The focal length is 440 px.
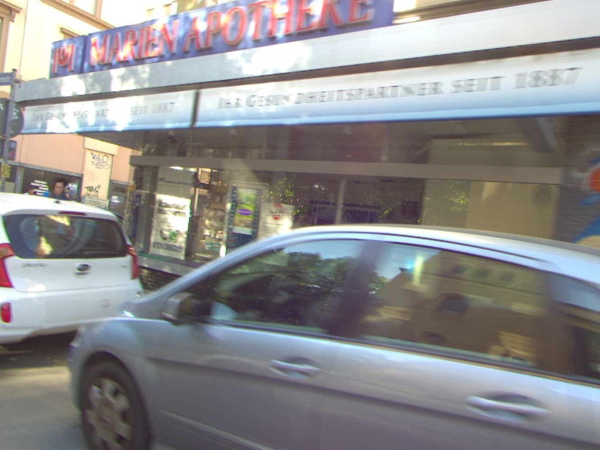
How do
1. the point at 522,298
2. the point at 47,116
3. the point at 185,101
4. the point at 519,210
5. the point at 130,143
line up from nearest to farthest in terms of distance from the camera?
the point at 522,298, the point at 519,210, the point at 185,101, the point at 47,116, the point at 130,143

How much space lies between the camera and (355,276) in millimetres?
1946

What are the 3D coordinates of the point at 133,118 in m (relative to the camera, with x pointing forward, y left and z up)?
(6.41, 2.25, 1.39)

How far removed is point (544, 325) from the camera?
277cm

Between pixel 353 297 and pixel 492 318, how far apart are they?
3.68 feet

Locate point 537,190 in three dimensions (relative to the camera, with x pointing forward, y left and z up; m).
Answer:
(5.19, -2.91, 0.42)

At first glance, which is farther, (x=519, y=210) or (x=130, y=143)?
(x=130, y=143)

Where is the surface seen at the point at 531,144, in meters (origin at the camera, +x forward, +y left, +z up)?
(4.48, -2.43, 0.82)

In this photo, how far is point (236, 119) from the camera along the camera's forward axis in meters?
5.16

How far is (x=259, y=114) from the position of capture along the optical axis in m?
4.97

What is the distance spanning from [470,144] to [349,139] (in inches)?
83.2

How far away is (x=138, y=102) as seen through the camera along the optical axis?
636 centimetres

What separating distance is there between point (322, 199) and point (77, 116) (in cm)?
715

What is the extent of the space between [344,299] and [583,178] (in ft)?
9.50

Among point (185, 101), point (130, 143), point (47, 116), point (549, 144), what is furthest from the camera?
point (130, 143)

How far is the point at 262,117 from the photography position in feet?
16.2

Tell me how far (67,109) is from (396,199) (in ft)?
23.3

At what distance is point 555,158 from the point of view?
501 cm

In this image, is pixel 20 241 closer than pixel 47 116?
Yes

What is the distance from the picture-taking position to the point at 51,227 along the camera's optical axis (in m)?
5.16

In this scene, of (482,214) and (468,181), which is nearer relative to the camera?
(468,181)

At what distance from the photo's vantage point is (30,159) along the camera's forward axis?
20.6 metres

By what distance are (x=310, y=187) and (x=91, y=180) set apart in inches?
541
